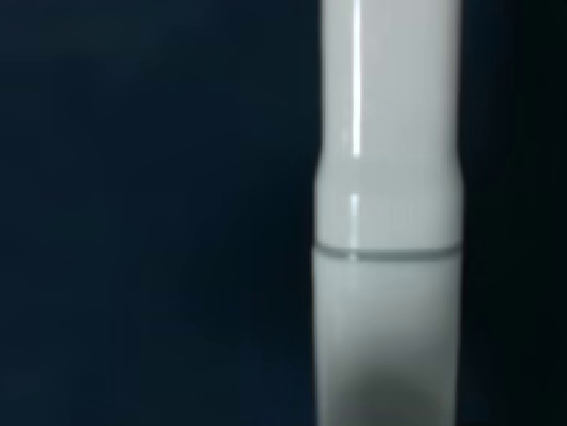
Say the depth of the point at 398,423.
4.1 in
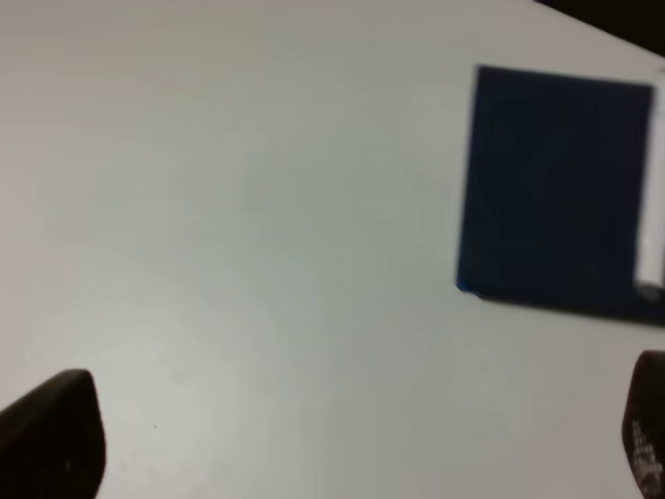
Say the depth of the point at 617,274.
14.7 in
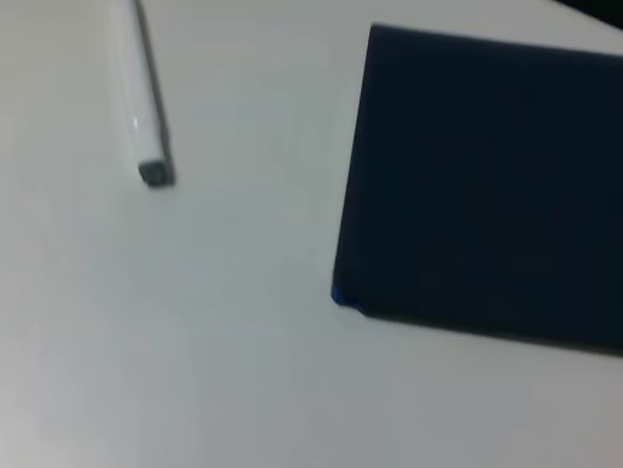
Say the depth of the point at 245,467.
13.5 in
